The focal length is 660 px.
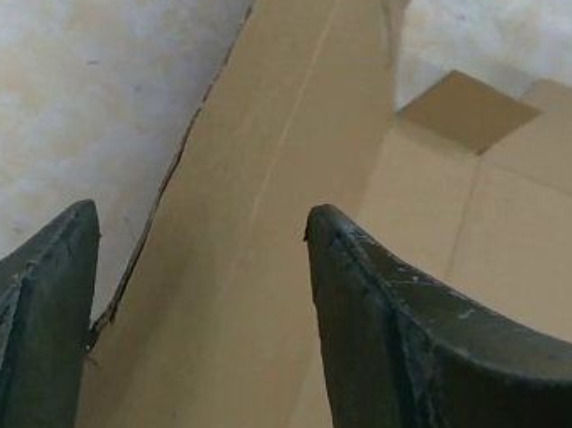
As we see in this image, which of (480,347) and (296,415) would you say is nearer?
(480,347)

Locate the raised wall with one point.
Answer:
[282,191]

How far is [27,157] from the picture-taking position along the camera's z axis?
351 millimetres

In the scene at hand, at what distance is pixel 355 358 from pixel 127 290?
4.8 cm

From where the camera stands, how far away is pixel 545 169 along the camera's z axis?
422mm

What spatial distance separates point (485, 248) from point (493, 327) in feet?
1.07

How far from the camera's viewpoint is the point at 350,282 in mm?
115

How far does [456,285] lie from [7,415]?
1.098ft

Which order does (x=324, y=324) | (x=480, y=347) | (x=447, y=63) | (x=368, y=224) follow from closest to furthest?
(x=480, y=347)
(x=324, y=324)
(x=368, y=224)
(x=447, y=63)

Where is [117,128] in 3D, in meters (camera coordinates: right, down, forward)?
(-0.097, -0.049, 0.368)

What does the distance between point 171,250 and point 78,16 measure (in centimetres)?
28.0

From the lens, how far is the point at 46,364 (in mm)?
104

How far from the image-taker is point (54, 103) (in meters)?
0.36

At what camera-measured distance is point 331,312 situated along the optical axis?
13.1cm

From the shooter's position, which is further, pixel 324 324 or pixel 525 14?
pixel 525 14

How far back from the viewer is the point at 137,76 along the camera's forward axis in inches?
14.84

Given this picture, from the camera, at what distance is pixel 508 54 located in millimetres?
449

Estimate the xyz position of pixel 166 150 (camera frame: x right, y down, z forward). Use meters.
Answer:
(-0.069, -0.036, 0.373)
